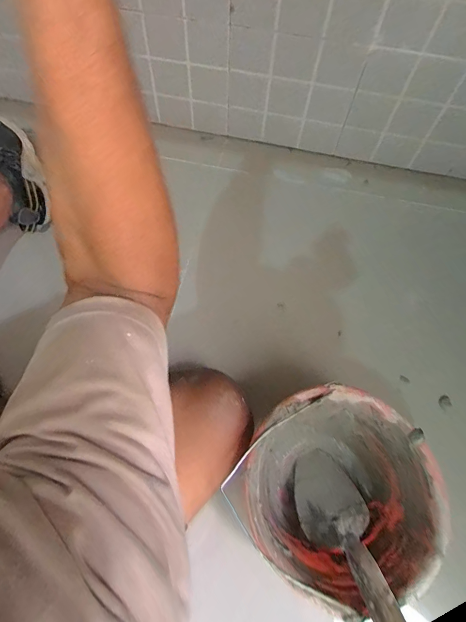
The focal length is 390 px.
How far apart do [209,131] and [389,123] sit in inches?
15.43

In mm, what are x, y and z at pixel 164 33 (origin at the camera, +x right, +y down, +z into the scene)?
(-130, -529, 709)

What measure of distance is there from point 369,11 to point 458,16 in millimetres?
131

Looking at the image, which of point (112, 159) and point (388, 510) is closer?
point (112, 159)

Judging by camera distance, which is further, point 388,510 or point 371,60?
point 371,60

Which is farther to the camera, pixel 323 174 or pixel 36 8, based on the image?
pixel 323 174

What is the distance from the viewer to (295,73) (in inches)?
28.50

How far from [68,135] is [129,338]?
5.10 inches

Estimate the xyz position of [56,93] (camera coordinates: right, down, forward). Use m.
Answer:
(-0.097, -0.119, 0.203)

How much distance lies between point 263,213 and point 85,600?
0.844 metres

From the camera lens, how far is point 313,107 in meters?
0.781

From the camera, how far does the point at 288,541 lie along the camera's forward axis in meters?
0.586

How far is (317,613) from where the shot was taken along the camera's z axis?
436 mm

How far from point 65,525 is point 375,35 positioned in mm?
789

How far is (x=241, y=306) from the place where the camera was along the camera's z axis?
34.86 inches

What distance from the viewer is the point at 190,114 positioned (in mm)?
862

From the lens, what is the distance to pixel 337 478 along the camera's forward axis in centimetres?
61.0

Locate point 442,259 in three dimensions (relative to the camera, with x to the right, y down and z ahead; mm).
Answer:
(422, -106, 799)

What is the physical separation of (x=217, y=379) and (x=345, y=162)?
60.7 cm

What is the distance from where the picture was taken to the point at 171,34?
707 millimetres

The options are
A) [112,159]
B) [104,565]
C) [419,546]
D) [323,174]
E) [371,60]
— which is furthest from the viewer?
[323,174]

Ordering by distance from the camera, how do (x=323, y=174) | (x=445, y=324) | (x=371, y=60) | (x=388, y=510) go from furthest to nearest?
(x=323, y=174), (x=445, y=324), (x=371, y=60), (x=388, y=510)

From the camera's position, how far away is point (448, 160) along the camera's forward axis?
0.835 meters
